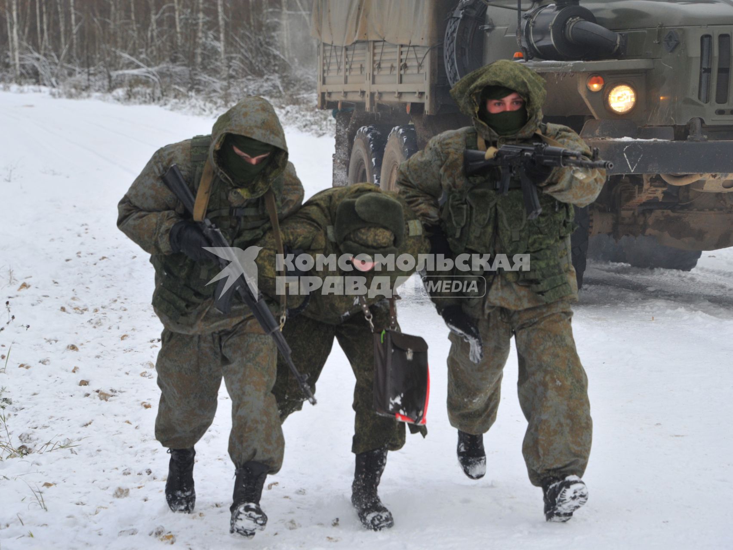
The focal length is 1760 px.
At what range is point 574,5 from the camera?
39.9 ft

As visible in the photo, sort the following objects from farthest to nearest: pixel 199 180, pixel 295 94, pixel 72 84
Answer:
1. pixel 72 84
2. pixel 295 94
3. pixel 199 180

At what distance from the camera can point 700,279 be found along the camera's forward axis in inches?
632

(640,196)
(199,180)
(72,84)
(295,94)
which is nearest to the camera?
(199,180)

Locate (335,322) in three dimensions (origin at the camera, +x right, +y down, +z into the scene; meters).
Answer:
(-0.12, 0.19, 6.96)

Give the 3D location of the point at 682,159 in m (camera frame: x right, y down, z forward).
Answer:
(2.07, -0.75, 11.50)

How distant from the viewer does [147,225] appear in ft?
21.1

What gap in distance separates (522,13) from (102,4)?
56195mm

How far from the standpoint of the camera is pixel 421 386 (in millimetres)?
6613

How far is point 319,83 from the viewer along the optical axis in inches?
803

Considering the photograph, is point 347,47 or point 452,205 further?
point 347,47

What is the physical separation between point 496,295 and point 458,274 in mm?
198

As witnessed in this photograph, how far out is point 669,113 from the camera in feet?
39.1

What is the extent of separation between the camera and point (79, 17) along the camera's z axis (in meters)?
67.5

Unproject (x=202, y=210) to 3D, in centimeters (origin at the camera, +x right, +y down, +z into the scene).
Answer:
(-59, -23, 631)

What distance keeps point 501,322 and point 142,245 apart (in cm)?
155

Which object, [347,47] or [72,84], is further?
[72,84]

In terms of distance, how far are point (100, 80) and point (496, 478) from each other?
5216 centimetres

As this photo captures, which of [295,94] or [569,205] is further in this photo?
[295,94]

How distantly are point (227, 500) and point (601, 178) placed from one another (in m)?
1.98

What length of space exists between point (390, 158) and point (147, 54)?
44.4 m

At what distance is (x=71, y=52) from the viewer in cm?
6399

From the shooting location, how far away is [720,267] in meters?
17.4
